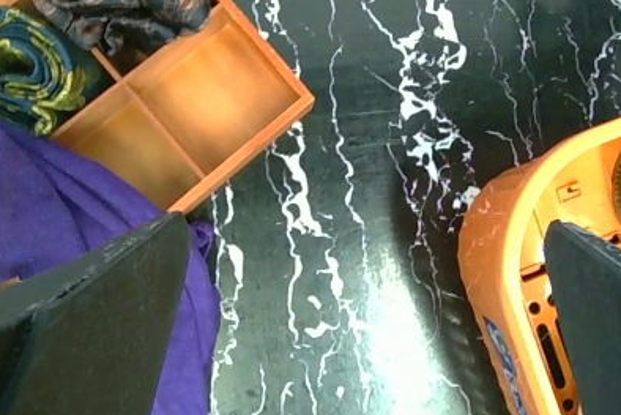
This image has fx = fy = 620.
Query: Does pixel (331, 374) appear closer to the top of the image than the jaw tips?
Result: nope
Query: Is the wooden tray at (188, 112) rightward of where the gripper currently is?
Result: nope
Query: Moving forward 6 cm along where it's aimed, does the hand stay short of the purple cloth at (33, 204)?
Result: yep
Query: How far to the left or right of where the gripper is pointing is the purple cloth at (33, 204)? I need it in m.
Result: left: 0.194 m
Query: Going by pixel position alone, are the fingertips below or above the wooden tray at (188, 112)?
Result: below
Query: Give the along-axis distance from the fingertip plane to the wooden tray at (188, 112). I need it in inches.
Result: 9.0 in
